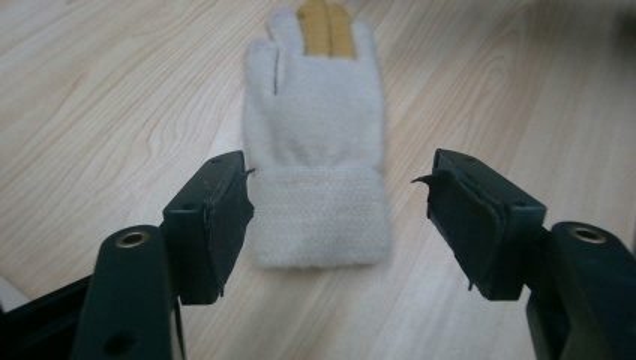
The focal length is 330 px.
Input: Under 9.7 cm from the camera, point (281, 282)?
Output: no
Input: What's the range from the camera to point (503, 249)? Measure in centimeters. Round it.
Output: Roughly 8 cm.
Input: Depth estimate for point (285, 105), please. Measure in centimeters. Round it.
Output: It's about 20 cm away.
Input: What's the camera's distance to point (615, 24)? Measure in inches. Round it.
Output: Maybe 12 in.
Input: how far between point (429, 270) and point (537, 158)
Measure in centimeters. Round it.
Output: ~12 cm
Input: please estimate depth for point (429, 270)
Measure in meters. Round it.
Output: Point (429, 270) sits about 0.18 m away.
